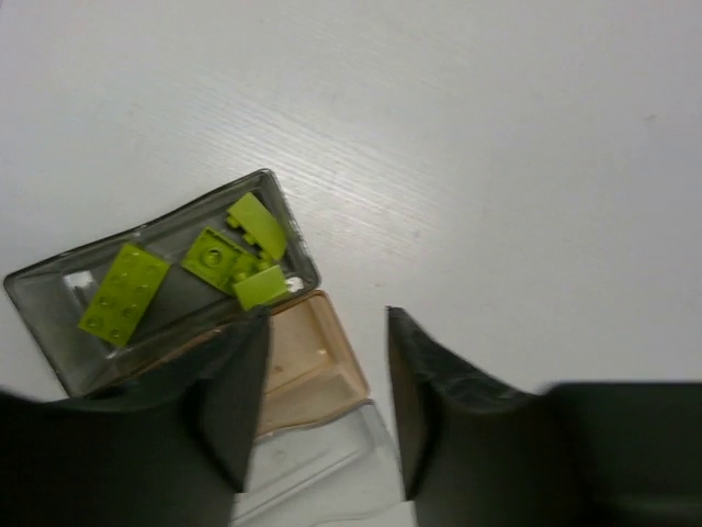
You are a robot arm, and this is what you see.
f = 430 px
Prompt: Check which of the surface at (93, 254) and the surface at (518, 107) is farther from the camera.
Response: surface at (518, 107)

Prompt: Which is further off, the surface at (187, 143) or the surface at (488, 80)?
Response: surface at (488, 80)

Prompt: depth from camera for the surface at (284, 135)
[mm] Just the number.
Response: 320

